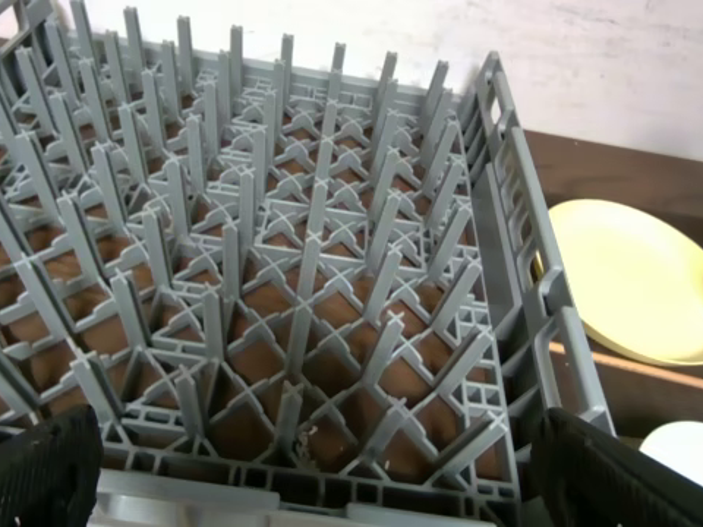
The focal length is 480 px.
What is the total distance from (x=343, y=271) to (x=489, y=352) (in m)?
0.131

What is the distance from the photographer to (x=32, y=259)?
25.9cm

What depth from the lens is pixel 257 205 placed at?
0.426m

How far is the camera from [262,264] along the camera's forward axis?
38.7 centimetres

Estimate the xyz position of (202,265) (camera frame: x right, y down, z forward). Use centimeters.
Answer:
(-11.9, 0.2, 37.3)

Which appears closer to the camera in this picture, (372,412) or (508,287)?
(372,412)

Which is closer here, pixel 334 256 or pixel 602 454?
pixel 602 454

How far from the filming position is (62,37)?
0.479m

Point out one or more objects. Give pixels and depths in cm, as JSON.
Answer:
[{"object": "grey dish rack", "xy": [286, 264], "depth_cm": 39.0}]

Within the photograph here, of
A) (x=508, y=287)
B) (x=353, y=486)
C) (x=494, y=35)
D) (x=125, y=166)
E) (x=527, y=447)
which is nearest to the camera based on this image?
(x=353, y=486)

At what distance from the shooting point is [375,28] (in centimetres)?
52.6

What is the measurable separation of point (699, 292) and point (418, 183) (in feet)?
0.916

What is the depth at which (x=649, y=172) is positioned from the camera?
59.6 centimetres

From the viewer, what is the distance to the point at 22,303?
1.059ft

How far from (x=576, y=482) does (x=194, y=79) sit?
0.550m

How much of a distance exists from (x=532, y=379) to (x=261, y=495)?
0.201 metres

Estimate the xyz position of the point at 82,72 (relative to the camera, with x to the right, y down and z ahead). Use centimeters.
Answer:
(-23.4, -16.6, 39.5)

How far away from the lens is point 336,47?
53.3 centimetres
